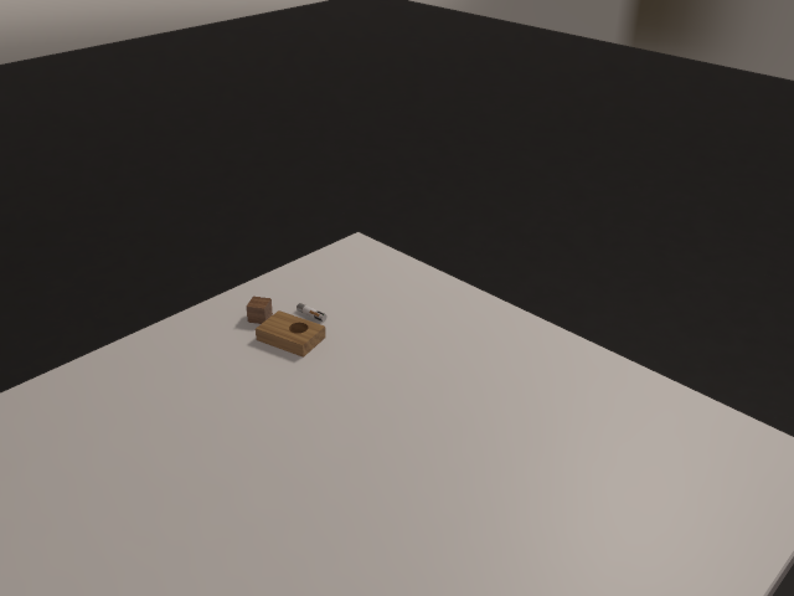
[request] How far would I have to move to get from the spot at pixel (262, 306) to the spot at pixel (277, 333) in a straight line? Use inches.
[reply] 2.2
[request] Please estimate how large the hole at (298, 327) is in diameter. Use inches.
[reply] 0.9
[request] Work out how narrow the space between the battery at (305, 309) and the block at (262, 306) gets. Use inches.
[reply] 1.2
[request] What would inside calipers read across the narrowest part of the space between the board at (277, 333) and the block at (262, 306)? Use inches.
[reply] 0.4
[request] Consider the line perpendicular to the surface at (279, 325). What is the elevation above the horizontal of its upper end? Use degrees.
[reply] 90
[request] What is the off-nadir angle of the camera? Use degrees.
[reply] 58
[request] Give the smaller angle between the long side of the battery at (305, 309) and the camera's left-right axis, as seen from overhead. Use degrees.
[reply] 37
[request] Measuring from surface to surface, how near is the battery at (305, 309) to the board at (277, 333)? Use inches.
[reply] 0.9
